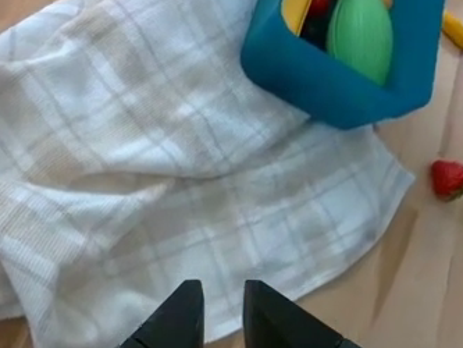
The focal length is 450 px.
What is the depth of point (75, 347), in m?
0.22
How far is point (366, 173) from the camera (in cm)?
37.2
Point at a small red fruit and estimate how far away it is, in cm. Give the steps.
Location: (453, 178)
Edge pixels: (445, 201), (460, 164)
Size in pixels = sqrt((460 - 445)^2 + (201 - 164)^2) = 40 px
Physical size: about 3.7 cm
Distance = focal length * physical size / size in pixels = 450 * 3.7 / 40 = 41.6 cm
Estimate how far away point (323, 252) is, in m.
0.35
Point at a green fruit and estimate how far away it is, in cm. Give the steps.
Location: (360, 27)
Edge pixels: (328, 35), (392, 35)
Size in pixels = 392 - 328 = 64 px
Physical size: about 4.7 cm
Distance = focal length * physical size / size in pixels = 450 * 4.7 / 64 = 33.0 cm
